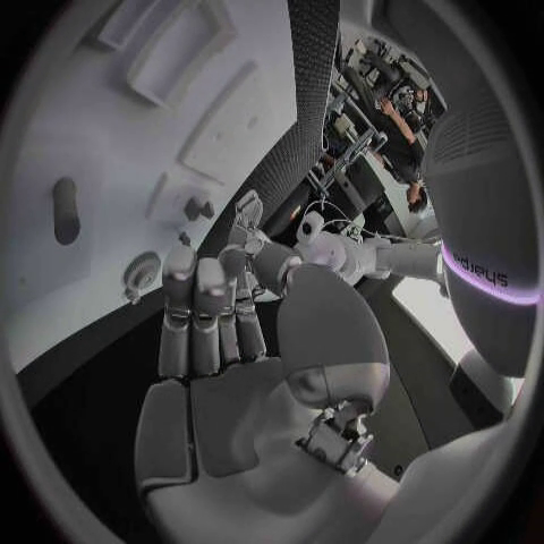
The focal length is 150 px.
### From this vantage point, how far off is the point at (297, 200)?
1545 millimeters.

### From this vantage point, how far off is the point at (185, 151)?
121 millimeters.

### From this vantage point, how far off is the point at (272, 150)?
259 millimeters.

